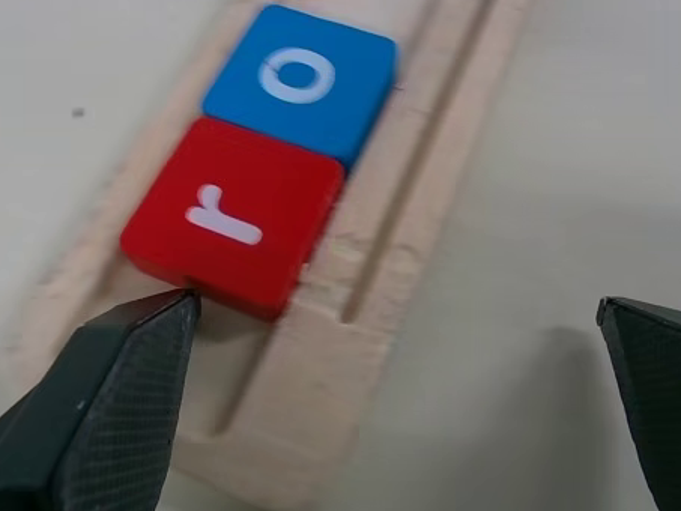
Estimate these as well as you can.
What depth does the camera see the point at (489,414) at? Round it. It's 10 centimeters away.
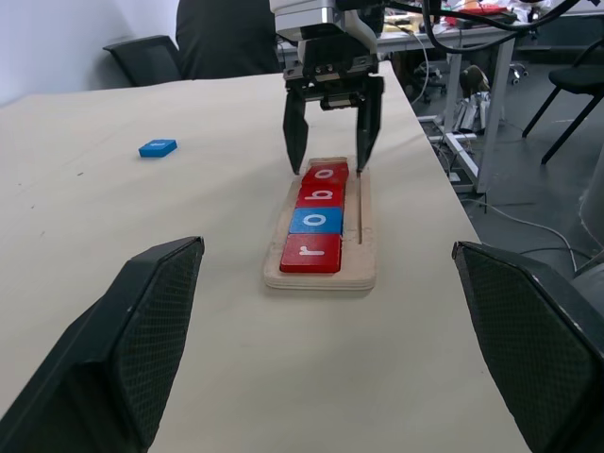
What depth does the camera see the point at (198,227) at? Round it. It's 25 centimeters away.
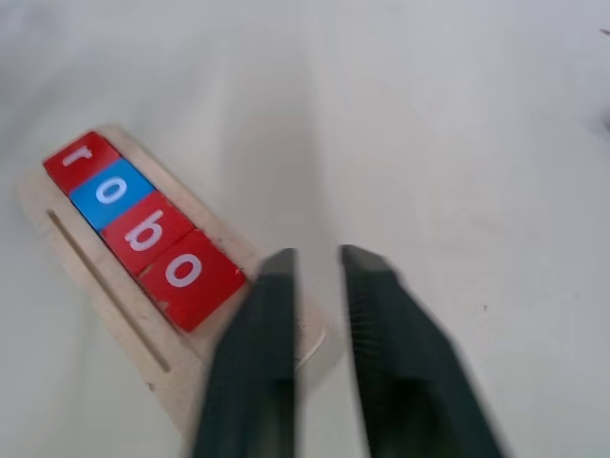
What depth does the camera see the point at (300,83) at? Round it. It's 22 centimeters away.
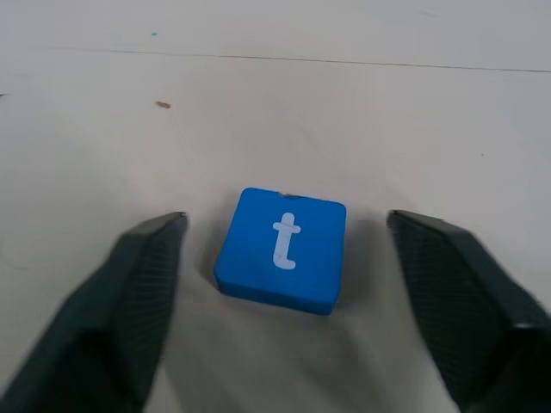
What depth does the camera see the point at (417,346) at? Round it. It's 8 centimeters away.
